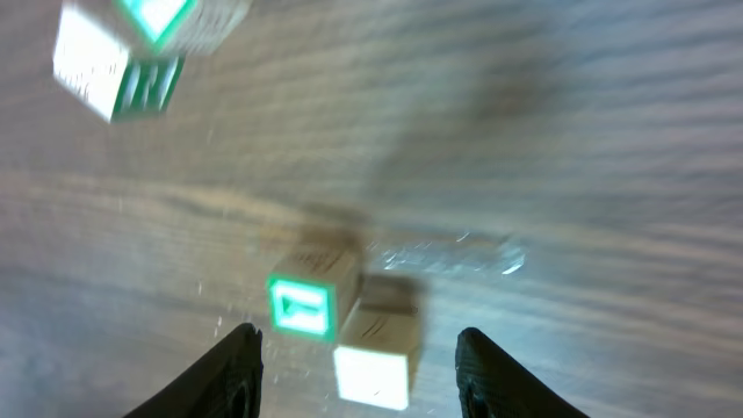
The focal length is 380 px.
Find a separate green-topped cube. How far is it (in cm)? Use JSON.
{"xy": [181, 24], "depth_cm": 12.8}
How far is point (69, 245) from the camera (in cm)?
23.7
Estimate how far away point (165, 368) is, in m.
0.255
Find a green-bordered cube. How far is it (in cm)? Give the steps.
Pixel: (314, 279)
Endpoints: (304, 334), (320, 246)
Size in pixels = sqrt((320 - 304)^2 + (334 - 246)^2) = 89 px
Actual size: about 3.8 cm
Depth = focal length * actual size / size in pixels = 380 * 3.8 / 89 = 16.2 cm
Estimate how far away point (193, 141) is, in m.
0.178
